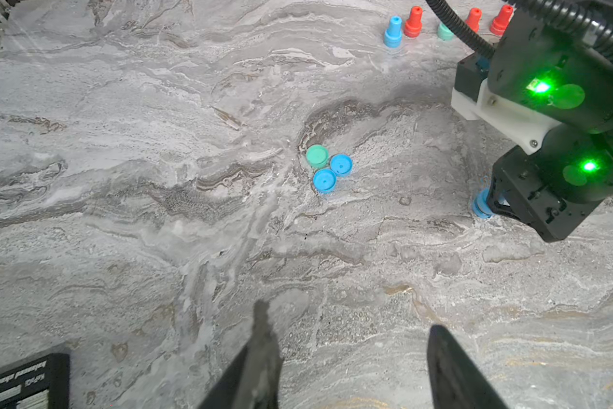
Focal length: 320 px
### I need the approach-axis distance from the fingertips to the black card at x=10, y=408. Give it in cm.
about 7.9 cm

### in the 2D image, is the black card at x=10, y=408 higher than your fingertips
no

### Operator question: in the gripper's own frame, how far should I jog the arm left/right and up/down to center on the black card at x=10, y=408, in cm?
26.1 cm left, then 18.4 cm down

